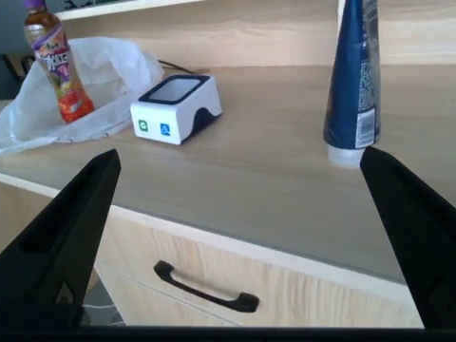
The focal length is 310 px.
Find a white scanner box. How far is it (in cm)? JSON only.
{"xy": [176, 107], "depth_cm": 42.3}
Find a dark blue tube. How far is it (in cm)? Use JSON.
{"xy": [353, 81], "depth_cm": 27.6}
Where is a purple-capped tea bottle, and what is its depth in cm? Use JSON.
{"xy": [58, 58], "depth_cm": 54.9}
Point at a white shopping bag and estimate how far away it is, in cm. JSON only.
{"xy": [107, 66], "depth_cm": 68.9}
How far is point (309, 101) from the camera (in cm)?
50.6
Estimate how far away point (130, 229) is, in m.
0.361
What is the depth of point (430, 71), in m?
0.524
